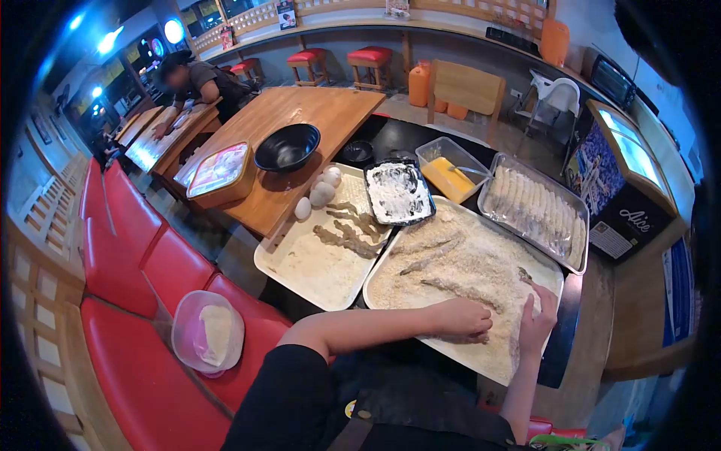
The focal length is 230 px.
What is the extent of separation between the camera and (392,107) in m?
2.013

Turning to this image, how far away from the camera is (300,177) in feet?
1.717

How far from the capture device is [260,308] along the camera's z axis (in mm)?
710

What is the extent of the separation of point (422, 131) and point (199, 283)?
104.5 cm

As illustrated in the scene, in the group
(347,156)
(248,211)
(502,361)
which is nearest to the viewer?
(502,361)

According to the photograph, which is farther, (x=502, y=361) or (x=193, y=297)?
(x=193, y=297)

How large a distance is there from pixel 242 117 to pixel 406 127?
25.64 inches

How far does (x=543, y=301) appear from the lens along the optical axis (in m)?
0.293

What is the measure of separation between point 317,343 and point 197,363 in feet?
1.984

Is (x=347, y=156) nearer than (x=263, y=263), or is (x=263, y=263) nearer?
(x=263, y=263)

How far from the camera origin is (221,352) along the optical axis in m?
0.582

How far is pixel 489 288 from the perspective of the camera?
410 millimetres

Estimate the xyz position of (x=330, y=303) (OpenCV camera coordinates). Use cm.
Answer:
(-5.5, 12.9, 44.4)

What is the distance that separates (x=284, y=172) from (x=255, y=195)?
0.092m

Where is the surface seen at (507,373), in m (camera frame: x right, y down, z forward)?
(0.295, 0.266, 0.324)

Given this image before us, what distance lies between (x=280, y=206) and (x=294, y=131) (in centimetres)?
20.9

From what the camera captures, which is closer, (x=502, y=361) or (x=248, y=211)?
(x=502, y=361)

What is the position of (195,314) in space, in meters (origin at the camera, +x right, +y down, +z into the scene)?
(-0.595, 0.276, 0.654)

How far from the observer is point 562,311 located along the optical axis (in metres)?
0.352

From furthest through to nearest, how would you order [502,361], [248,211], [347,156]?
[347,156], [248,211], [502,361]

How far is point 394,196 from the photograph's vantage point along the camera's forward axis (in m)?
0.524

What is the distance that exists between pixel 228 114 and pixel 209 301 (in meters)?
1.118

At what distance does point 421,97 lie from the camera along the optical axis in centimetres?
173.8
